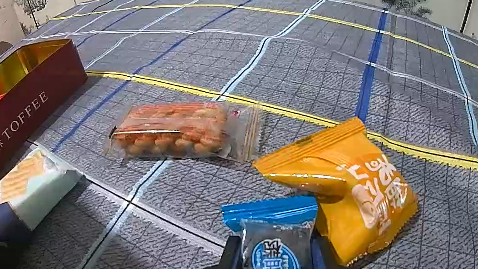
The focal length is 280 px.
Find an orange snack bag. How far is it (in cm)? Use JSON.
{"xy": [348, 188], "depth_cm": 11.3}
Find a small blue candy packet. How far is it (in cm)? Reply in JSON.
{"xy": [275, 266], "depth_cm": 10.1}
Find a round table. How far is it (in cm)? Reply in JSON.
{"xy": [371, 52], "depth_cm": 26.7}
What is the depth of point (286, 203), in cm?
12.2
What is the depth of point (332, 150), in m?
0.13
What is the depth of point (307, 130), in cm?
18.3
